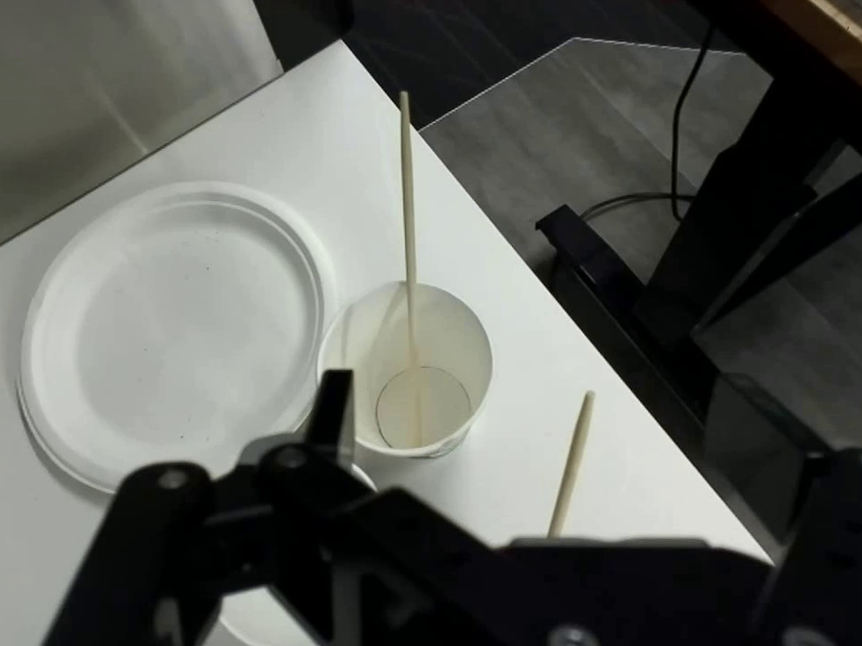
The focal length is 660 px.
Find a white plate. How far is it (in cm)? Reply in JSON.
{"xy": [182, 306], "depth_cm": 46.9}
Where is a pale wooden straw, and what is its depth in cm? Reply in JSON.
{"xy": [590, 396], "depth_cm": 39.7}
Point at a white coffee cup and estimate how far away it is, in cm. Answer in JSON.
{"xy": [366, 337], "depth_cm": 36.3}
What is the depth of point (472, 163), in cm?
149.6
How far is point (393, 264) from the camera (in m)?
0.466
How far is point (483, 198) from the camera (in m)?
1.461
